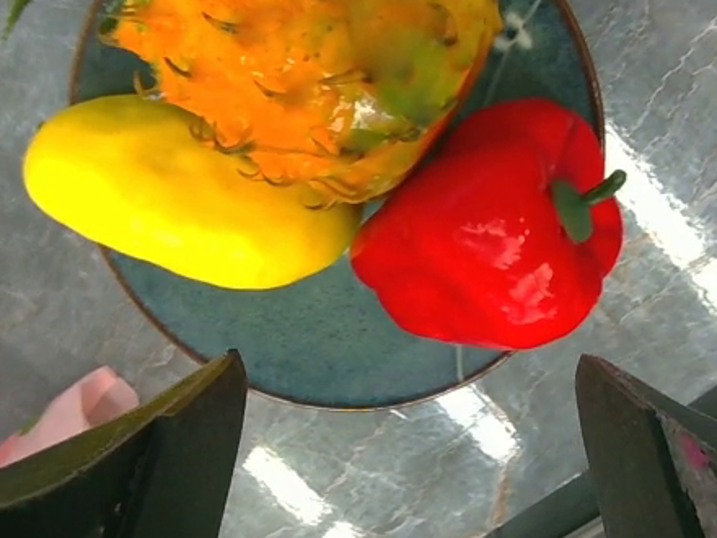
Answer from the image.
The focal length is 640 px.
If you want to line up with the red fruit at (486, 222), is it a left or a right move?
=> To line up with the red fruit at (486, 222), the gripper must shift right.
Find the plate. Give the pixel, then the depth in inches.
=> (290, 344), 11.2 inches
